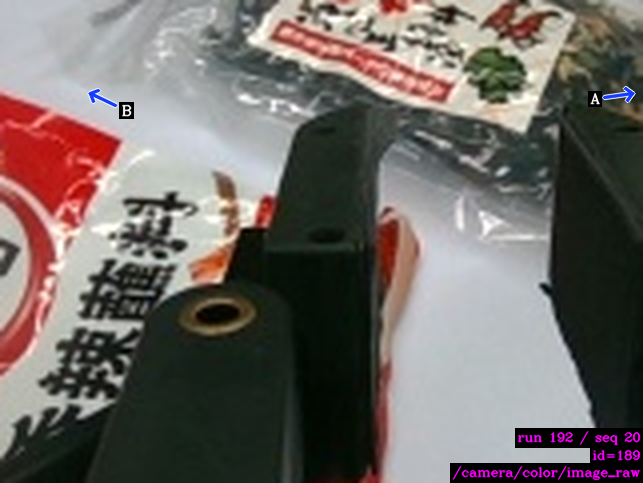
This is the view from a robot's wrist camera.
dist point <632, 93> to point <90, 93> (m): 0.229
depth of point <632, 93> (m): 0.367
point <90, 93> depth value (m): 0.354
